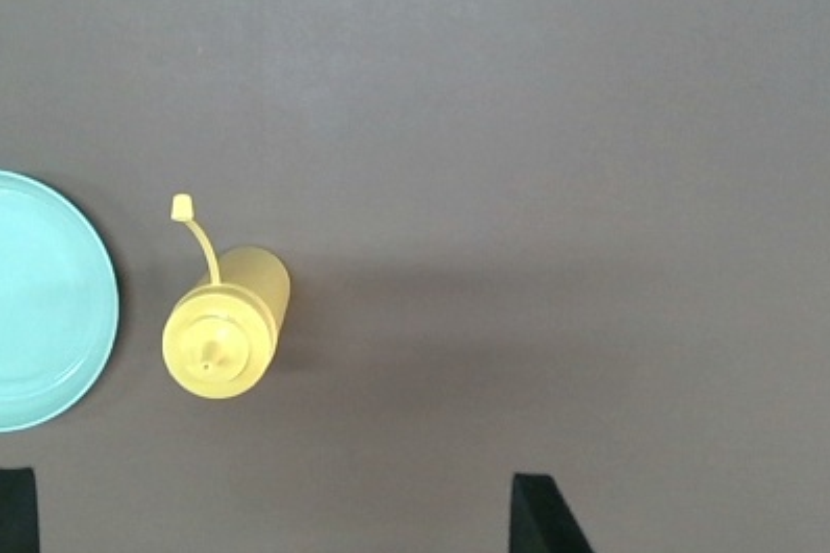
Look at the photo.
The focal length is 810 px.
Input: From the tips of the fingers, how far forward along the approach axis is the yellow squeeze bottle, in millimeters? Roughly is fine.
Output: 271
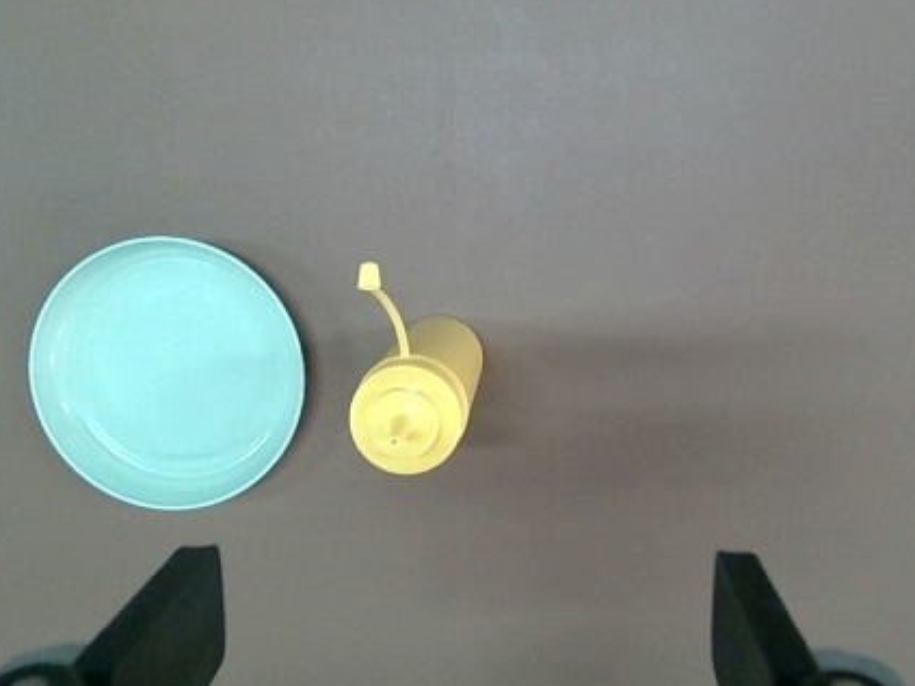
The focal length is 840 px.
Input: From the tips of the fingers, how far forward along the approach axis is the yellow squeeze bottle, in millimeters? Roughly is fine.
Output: 271
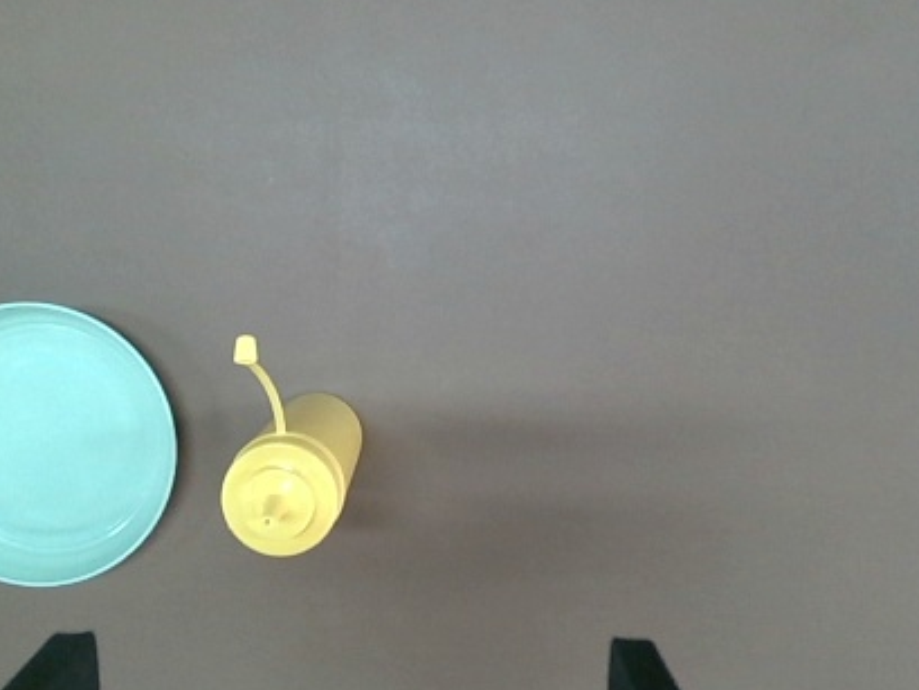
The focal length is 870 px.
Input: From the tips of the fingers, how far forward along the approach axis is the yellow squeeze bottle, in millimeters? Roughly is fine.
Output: 271
